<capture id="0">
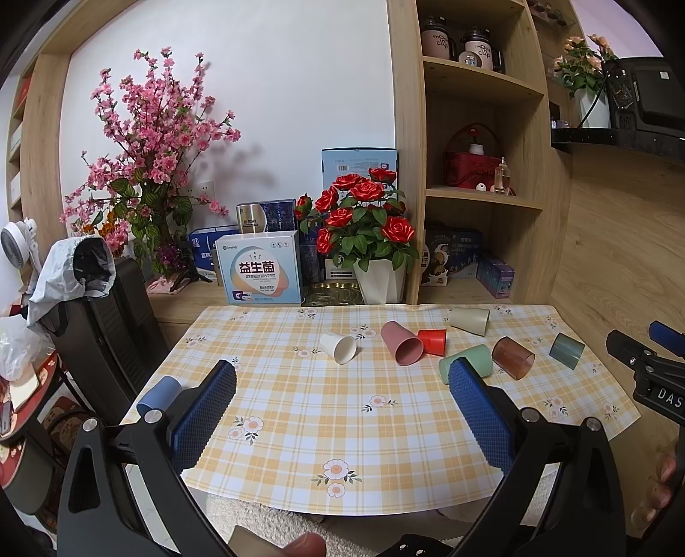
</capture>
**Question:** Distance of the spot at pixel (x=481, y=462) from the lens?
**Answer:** It's roughly 312 mm from the lens.

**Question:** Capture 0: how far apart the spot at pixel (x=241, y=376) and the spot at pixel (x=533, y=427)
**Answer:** Close to 569 mm.

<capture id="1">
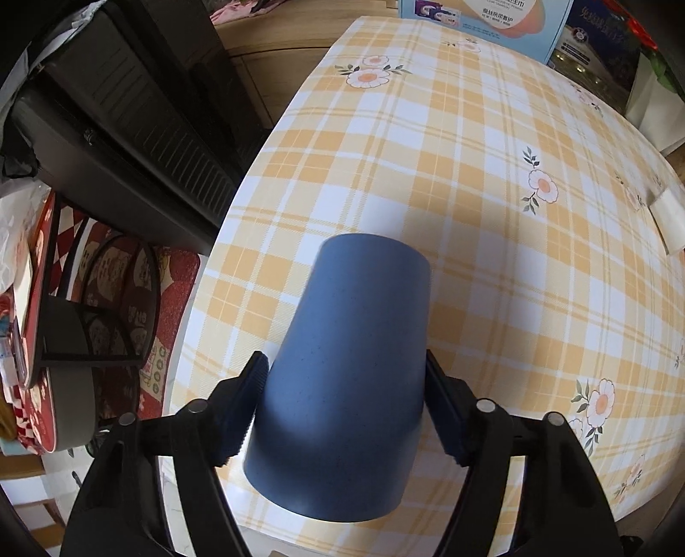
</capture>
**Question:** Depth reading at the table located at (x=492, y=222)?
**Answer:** 146 mm from the camera.

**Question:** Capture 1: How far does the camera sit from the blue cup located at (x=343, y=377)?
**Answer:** I'd estimate 79 mm.

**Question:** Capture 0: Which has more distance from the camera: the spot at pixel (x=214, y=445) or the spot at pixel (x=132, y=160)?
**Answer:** The spot at pixel (x=132, y=160) is deeper.

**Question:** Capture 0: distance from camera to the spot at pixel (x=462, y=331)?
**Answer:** It's about 658 mm away.

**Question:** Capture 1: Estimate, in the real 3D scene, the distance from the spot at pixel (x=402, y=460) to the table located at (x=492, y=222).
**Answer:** 145 mm or so.

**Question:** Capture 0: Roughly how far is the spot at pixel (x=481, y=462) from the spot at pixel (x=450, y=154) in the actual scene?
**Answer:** Best guess: 903 mm.

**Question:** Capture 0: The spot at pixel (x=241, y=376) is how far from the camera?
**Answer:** Maybe 528 mm.

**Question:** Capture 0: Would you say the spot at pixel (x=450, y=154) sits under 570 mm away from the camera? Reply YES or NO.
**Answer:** NO

